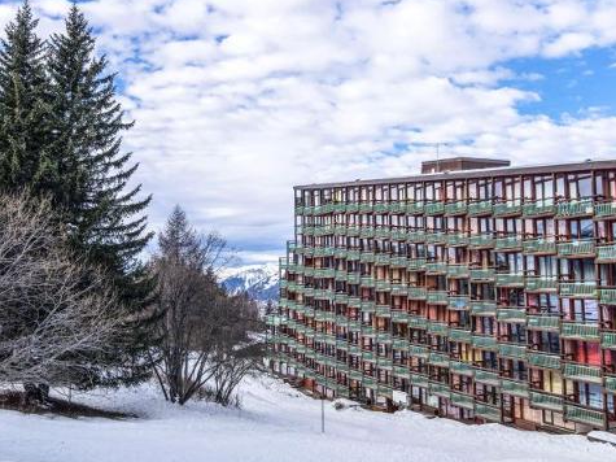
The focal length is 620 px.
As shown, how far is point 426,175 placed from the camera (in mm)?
51187

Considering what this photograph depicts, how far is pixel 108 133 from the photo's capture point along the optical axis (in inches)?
1386

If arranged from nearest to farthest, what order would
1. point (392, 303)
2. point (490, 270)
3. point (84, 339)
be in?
point (84, 339) → point (490, 270) → point (392, 303)

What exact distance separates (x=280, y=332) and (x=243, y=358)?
28.9m

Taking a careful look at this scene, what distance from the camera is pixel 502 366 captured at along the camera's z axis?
145 feet

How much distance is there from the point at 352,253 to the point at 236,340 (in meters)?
18.8

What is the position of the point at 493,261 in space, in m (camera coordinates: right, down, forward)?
(13.49, 2.22, 45.41)

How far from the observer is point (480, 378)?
45395mm

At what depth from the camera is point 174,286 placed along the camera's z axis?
136 ft

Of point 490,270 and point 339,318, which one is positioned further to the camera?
point 339,318

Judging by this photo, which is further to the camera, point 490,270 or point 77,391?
point 490,270

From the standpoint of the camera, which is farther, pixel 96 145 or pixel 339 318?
pixel 339 318

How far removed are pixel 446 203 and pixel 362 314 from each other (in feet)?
53.4

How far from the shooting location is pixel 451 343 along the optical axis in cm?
4907

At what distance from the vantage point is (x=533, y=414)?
42.4 meters

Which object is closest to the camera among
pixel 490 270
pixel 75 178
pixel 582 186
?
pixel 75 178

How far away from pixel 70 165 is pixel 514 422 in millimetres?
33796

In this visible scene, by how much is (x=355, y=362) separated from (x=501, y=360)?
19.4 m

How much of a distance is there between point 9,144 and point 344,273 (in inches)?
1519

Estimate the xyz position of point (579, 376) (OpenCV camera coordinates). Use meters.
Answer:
(16.25, 8.76, 37.59)

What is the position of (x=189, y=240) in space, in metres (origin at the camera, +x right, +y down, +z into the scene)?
(-8.33, 0.69, 43.33)

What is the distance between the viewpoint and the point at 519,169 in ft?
135

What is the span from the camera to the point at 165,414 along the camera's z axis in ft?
122
